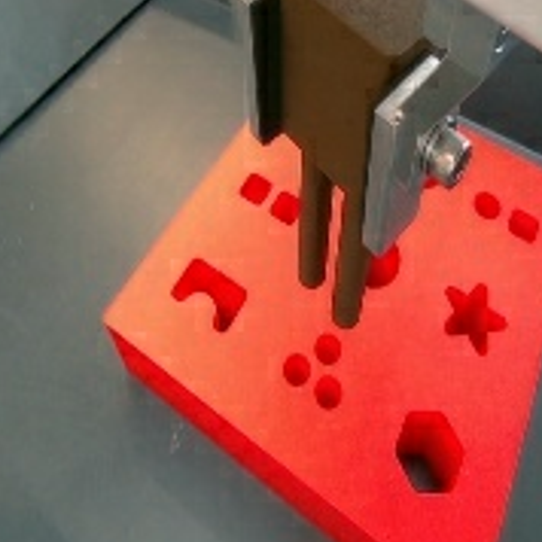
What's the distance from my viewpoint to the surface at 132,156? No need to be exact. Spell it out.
four hundred fourteen millimetres
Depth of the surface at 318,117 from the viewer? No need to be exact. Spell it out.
one hundred forty millimetres
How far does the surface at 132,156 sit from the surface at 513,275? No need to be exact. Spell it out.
three hundred eight millimetres
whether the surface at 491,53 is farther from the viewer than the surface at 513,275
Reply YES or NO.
NO
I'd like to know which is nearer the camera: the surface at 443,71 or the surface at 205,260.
the surface at 443,71
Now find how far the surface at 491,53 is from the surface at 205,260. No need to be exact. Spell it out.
two hundred twenty-six millimetres
